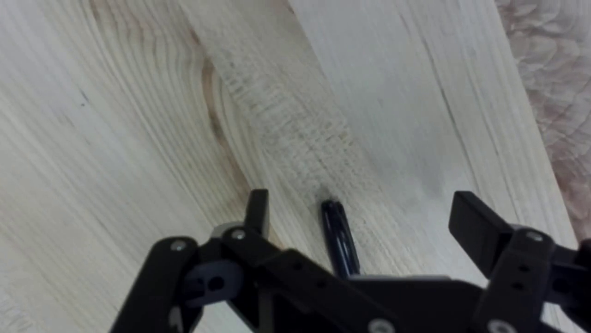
4 inches — is the point at (119, 68) closer than that to the camera?
No

Camera-to-point at (130, 249) range, in inches?
6.6 inches

Work out how far the point at (264, 136) is from the camera's viewpoint. (in inches)
6.3 inches

What's the camera depth reading for the point at (149, 55), in inches?
5.8 inches

